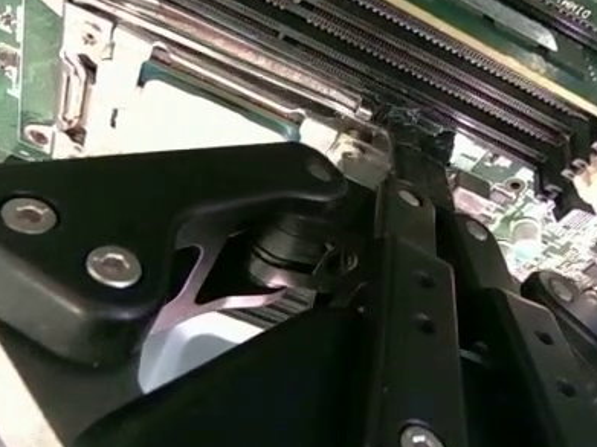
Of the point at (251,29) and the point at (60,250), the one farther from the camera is the point at (251,29).
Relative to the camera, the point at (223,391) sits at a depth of 3 inches.
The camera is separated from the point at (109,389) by 3 inches.
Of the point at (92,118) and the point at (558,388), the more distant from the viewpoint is the point at (92,118).
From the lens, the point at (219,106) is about 6 inches away.
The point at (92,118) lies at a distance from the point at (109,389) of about 4 inches.
